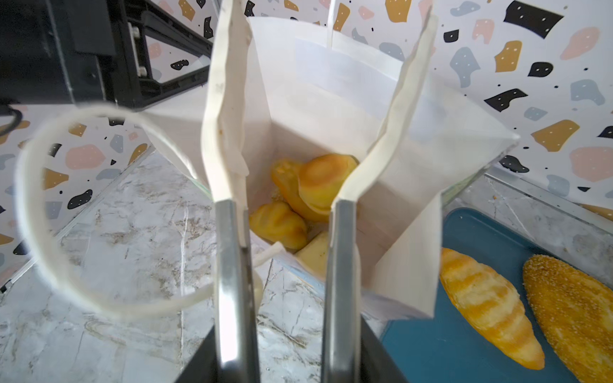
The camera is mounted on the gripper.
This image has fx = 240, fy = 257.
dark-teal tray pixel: <453, 357>
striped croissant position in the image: <490, 306>
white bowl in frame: NO
